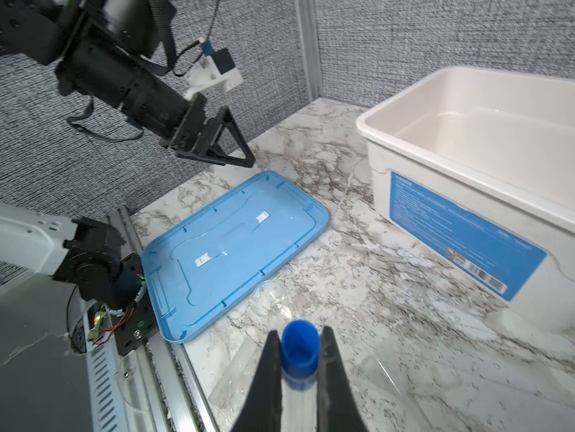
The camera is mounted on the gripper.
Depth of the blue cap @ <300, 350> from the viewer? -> Estimated at 0.091 m.
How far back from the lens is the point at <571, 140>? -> Maybe 0.311 m.
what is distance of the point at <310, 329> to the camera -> About 0.092 m from the camera.
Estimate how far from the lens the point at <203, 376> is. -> I'd say 0.336 m.
